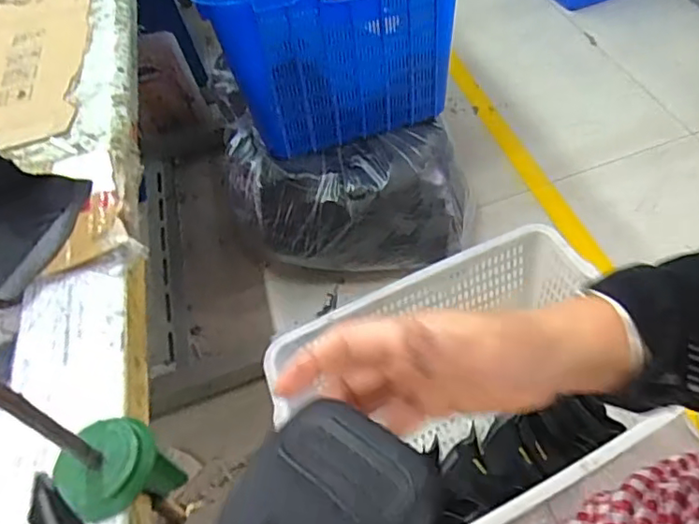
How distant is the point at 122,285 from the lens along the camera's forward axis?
507 mm

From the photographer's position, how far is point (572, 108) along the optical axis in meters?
1.579

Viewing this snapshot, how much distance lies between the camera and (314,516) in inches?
10.69

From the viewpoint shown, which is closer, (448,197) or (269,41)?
(269,41)

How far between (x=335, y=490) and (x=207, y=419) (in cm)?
101.8

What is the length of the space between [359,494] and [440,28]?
0.988 metres

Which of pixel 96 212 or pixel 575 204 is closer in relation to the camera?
pixel 96 212

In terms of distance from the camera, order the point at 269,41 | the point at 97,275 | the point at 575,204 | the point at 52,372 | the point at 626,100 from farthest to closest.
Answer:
the point at 626,100
the point at 575,204
the point at 269,41
the point at 97,275
the point at 52,372

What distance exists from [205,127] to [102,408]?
4.774 ft

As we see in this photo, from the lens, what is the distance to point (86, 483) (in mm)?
392

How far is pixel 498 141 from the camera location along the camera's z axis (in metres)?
1.565

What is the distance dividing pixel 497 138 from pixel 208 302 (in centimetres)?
87.5

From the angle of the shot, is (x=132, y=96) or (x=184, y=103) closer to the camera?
(x=132, y=96)

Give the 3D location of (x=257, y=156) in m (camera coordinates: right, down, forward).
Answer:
(-0.184, -0.223, 1.202)

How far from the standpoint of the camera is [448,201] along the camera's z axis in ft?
4.010

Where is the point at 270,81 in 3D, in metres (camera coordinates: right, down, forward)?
(-0.143, -0.339, 1.064)

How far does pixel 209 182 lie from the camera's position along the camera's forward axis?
164.6cm

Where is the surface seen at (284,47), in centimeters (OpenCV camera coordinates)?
(-11.1, -38.1, 99.8)

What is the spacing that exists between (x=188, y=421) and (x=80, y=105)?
74.5 cm

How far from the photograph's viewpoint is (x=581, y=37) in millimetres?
1807

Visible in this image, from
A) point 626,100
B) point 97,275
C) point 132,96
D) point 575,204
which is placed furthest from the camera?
point 626,100

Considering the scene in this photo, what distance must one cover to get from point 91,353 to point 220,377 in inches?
31.52

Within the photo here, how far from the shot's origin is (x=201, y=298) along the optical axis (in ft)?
4.654
